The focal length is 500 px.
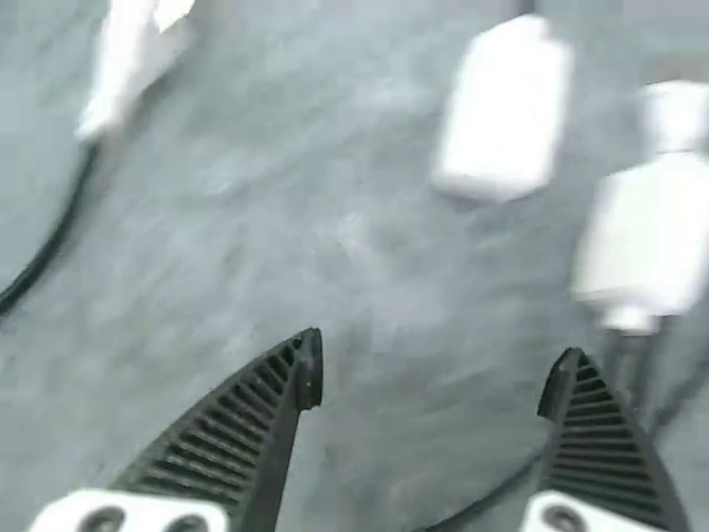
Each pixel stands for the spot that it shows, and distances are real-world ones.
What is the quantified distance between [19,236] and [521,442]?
0.156m

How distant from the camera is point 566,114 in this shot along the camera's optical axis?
180 millimetres

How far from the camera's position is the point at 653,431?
0.163 m

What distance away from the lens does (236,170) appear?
15.1cm

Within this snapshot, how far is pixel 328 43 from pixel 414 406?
11.9cm

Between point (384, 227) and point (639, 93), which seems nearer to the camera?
point (384, 227)

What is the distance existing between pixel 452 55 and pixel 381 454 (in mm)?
133

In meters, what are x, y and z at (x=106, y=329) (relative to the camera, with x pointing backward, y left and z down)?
(-0.136, 0.070, 0.017)

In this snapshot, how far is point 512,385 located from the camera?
0.157 meters

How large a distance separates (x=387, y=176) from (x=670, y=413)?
4.81 inches

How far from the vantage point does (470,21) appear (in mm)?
178

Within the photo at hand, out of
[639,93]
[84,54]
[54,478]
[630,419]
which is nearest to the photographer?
[630,419]

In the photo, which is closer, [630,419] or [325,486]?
[630,419]

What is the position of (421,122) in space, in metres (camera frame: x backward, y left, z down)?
(-0.167, -0.019, -0.048)

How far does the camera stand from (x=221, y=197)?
14.9 cm

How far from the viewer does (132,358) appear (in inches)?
5.37

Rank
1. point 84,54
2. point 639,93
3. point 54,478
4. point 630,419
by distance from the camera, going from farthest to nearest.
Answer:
point 639,93, point 84,54, point 54,478, point 630,419

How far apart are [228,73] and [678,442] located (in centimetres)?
18.7

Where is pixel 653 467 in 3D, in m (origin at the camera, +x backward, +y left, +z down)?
(-0.085, -0.049, 0.034)

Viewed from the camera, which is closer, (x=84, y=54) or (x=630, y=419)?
(x=630, y=419)

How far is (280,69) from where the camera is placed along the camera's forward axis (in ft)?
0.524

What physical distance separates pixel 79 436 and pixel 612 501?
12.4 centimetres

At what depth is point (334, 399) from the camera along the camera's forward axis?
0.475ft
